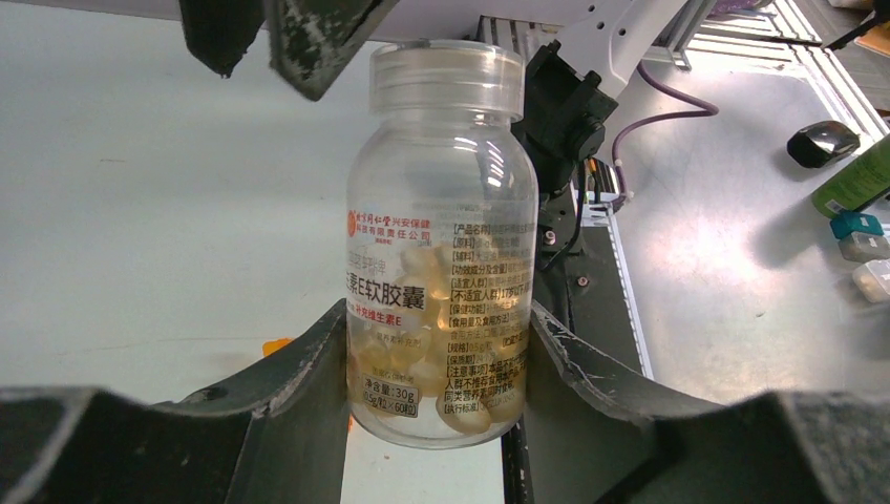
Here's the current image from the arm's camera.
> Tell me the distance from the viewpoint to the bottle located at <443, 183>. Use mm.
101 mm
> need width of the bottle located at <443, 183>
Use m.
0.047 m
